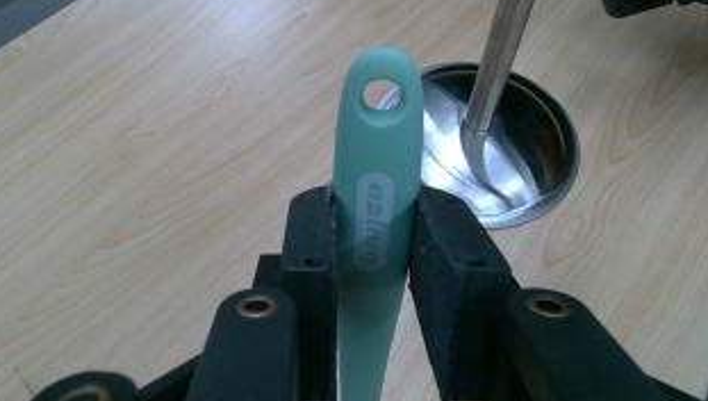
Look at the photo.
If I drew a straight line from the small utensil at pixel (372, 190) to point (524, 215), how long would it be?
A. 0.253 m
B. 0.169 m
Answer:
A
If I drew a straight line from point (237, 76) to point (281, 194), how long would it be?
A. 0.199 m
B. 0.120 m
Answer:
B
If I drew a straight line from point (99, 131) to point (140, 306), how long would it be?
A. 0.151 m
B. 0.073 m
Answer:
A
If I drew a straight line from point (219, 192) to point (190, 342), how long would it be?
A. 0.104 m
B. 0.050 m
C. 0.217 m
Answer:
A
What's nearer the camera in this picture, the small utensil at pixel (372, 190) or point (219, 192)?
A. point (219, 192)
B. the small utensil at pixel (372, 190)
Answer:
B
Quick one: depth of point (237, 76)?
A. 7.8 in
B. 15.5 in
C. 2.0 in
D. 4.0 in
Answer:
B
